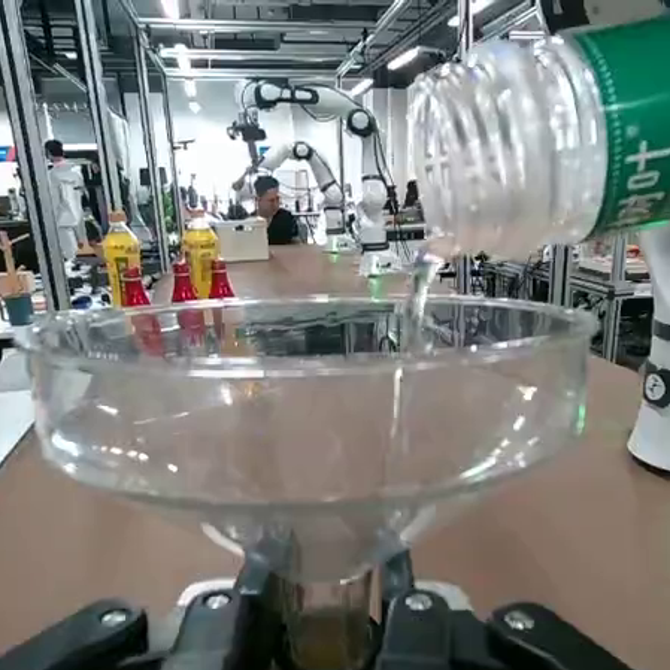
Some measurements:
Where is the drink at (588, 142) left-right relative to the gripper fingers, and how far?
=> right 2.9 inches
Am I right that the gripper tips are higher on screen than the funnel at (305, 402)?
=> nope
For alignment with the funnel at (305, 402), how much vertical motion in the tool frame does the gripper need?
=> up 2.1 inches
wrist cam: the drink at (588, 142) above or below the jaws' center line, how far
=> up 4.5 inches
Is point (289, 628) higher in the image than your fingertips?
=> nope
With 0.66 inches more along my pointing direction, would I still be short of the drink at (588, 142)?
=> yep
